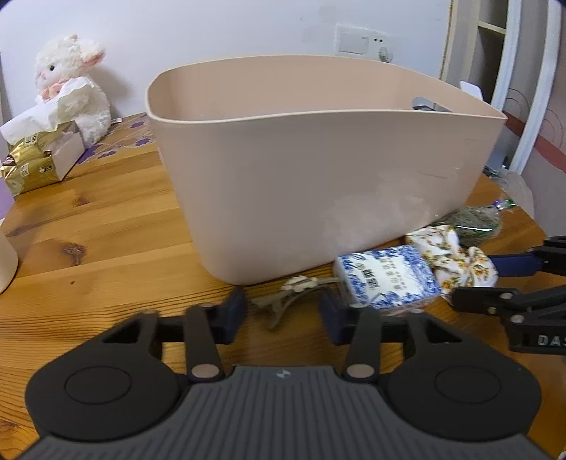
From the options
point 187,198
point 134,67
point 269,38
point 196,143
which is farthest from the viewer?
point 269,38

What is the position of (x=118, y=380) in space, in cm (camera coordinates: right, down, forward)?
(-4.1, 3.8, 4.8)

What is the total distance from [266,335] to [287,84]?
0.260 metres

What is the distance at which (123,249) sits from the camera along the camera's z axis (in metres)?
0.196

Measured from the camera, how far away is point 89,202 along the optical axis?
24.3cm

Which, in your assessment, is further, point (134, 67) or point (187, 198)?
point (134, 67)

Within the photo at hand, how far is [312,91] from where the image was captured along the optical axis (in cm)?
28.7

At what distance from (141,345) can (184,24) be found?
0.559 metres

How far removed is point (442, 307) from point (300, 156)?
0.151 metres

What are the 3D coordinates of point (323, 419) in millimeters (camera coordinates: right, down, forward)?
(8, 39, 44)

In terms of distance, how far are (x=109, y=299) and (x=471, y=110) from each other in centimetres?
38.1

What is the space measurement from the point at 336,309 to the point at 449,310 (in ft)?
0.379

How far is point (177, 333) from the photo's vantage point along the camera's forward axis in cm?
9.0

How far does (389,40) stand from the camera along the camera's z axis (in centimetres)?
51.6

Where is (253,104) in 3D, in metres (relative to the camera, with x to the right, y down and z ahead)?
(-0.034, -0.140, 0.271)

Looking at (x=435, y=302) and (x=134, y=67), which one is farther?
(x=134, y=67)

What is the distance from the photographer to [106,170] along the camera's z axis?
0.293 m

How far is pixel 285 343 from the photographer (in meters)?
0.147

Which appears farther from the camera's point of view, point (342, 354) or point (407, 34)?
point (407, 34)

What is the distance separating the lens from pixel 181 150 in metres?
0.095

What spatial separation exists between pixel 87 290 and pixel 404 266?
0.237m

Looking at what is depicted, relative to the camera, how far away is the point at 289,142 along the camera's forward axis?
0.097 m

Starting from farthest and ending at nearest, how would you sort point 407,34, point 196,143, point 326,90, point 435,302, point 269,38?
point 407,34, point 269,38, point 326,90, point 435,302, point 196,143
